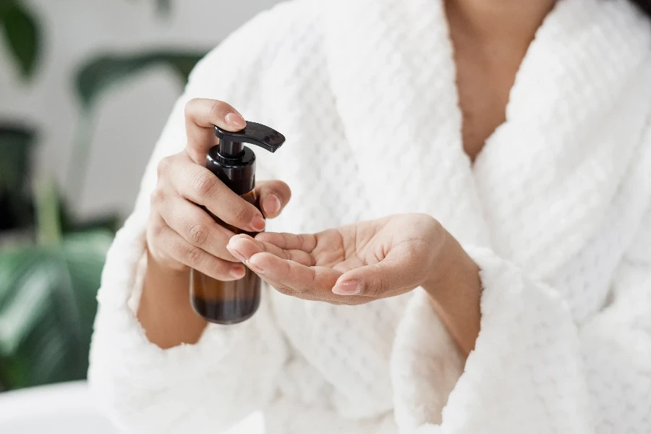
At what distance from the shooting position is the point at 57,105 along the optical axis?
1.65 m

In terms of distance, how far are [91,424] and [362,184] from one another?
1.89ft

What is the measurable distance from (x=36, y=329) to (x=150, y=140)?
1.99ft

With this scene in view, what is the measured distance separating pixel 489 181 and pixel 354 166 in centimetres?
17

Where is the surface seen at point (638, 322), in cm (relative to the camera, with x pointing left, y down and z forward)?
(-39, 13, 80)

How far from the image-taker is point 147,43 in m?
1.59

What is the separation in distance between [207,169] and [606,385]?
0.55 meters

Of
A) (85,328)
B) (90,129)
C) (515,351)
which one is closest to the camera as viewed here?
(515,351)

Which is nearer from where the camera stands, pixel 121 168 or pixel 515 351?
pixel 515 351

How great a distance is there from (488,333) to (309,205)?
10.0 inches

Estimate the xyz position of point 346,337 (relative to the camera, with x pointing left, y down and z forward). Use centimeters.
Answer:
(-3, 15, 78)

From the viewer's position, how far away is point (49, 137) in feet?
5.49

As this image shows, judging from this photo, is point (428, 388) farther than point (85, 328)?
No

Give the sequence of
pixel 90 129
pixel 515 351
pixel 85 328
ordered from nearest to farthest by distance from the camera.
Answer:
1. pixel 515 351
2. pixel 85 328
3. pixel 90 129

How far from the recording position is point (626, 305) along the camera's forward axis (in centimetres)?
81

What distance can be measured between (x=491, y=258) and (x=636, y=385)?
0.26 meters

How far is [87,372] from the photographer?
133 centimetres

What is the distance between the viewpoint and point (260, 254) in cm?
47

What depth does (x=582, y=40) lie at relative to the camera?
34.1 inches

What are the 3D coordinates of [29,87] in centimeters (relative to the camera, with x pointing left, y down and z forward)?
(74, -32, 161)

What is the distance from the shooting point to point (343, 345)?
78 cm

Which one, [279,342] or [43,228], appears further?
[43,228]

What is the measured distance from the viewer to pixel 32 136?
61.9 inches
